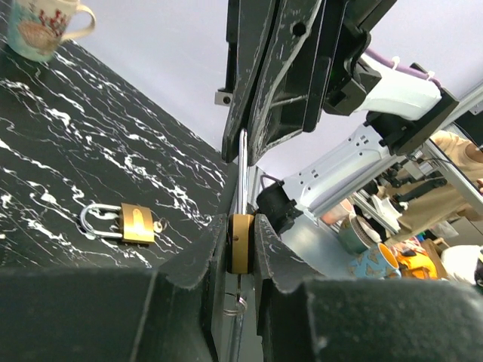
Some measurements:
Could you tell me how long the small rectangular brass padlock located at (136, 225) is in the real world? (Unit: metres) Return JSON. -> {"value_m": 0.110}
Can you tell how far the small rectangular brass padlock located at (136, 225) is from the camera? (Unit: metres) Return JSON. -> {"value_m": 0.462}
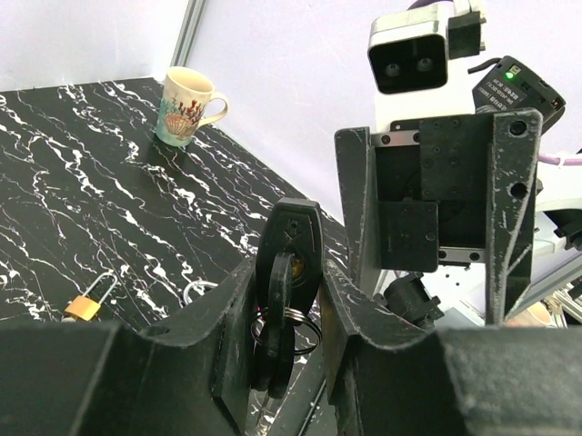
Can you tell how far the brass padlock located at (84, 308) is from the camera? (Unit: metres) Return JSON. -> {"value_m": 0.420}
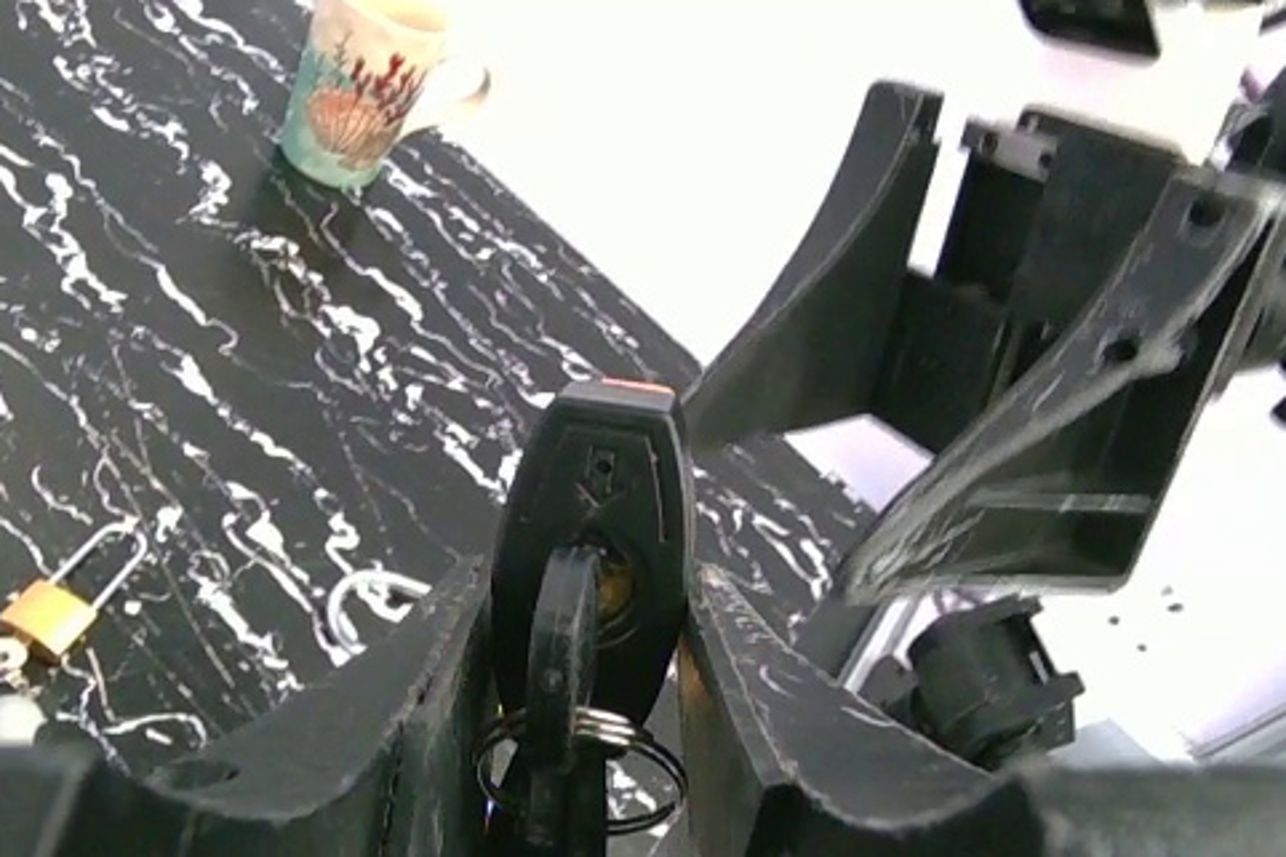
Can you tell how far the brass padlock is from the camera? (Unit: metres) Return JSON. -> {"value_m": 0.435}
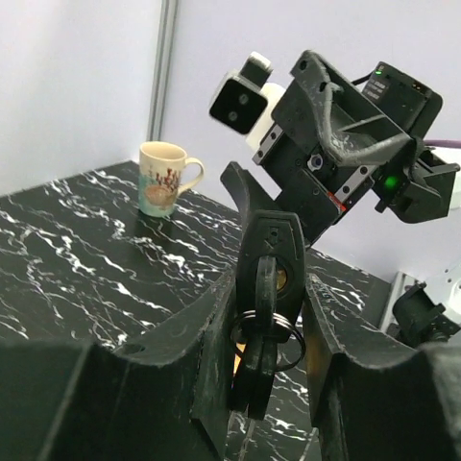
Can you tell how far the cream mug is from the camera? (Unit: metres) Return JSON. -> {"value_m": 0.728}
